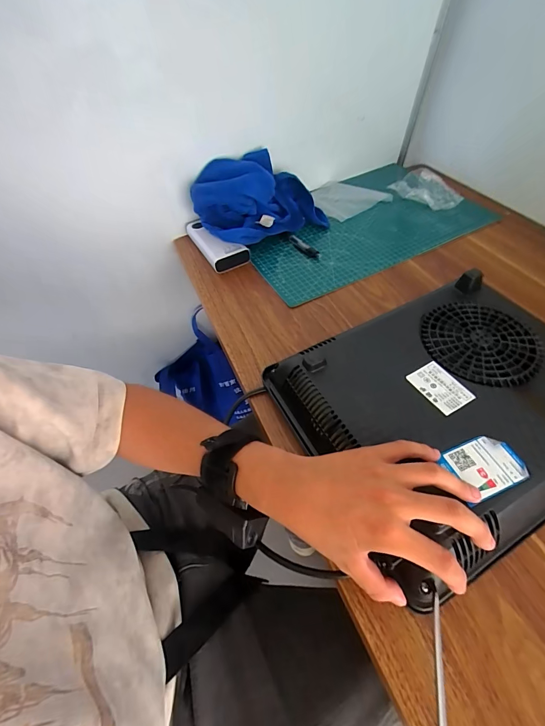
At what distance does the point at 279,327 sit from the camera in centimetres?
47.6

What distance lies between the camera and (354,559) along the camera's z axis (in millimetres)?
249

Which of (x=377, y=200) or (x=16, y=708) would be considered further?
(x=377, y=200)

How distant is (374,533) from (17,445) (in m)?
0.271

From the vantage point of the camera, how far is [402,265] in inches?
21.37

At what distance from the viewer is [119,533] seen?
0.365 m

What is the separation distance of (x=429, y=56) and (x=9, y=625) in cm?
96.8

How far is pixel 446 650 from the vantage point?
0.844ft

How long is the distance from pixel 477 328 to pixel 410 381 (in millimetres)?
117

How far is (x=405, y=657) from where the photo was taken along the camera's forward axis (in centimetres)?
25.7

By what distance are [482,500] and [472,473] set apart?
0.022 m

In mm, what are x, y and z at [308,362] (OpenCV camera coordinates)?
(38, -1, 358)

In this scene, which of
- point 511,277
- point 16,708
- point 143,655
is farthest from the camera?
point 511,277

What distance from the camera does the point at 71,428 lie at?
28.2 cm

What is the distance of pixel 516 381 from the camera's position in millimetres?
341

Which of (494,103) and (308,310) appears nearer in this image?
(308,310)

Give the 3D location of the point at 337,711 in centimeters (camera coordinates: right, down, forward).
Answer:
(6.6, 35.4, 34.0)

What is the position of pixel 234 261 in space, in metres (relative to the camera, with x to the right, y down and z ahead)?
(-0.065, -0.174, 0.571)

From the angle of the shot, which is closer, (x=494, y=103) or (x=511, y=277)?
(x=511, y=277)

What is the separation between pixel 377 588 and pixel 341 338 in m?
0.239

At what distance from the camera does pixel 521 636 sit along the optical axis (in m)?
0.260

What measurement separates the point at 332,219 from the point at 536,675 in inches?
25.34

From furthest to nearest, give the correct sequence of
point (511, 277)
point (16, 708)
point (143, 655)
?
point (511, 277)
point (143, 655)
point (16, 708)
